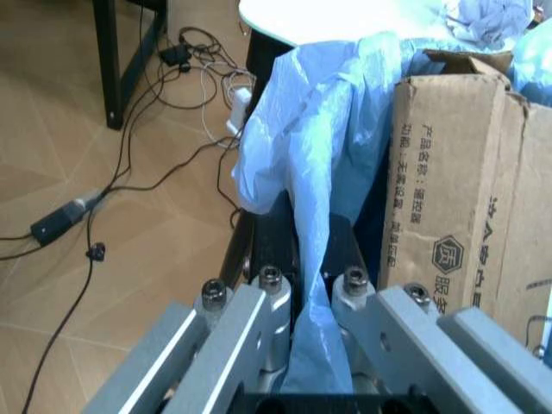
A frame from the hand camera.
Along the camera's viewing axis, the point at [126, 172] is 41.8 inches out.
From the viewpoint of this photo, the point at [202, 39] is 65.9 inches away.
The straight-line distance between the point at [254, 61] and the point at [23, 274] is 34.7 inches.
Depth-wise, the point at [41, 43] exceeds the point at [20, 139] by 10.5 inches.
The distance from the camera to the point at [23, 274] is 31.2 inches.
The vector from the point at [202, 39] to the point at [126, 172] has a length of 35.9 inches.
